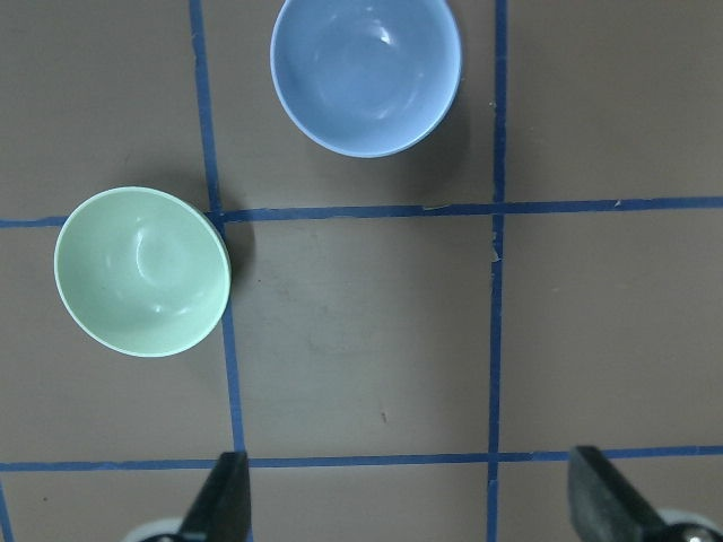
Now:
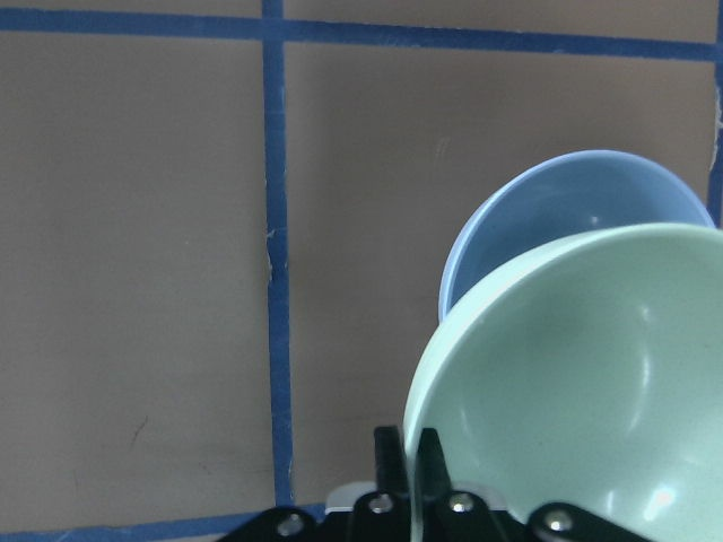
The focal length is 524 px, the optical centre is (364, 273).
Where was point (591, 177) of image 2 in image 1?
out of view
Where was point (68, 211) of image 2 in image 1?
[80, 22]
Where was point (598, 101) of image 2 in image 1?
out of view
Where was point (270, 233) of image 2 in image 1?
[195, 32]
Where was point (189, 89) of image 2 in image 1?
out of view
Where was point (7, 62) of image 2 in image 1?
out of view
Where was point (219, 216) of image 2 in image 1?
[165, 22]
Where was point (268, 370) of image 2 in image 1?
[200, 123]
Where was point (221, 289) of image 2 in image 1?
[169, 70]
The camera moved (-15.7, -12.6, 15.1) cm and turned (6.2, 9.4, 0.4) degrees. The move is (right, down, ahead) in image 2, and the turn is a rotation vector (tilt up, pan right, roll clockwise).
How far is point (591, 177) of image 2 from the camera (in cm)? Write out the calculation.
Same point in image 1: out of view, so can't triangulate
Depth ≈ 23.2 cm
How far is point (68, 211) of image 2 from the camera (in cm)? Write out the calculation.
Same point in image 1: (80, 22)
Lens distortion: small
Corrected for the turn = (80, 22) rotated by (-6.2, -9.4, -0.4) degrees = (-28, 68)
Shift in y = 68 - 211 = -143 px
Pixels from centre = 68 - 273 = -205 px
Depth = (focal length * move down - pixels from centre * move ahead) / shift = (524 * (-12.6) - (-205) * 15.1) / (-143) = (-6602.4 - (-3095.5)) / (-143) = -3506.9 / (-143) = 24.5 cm
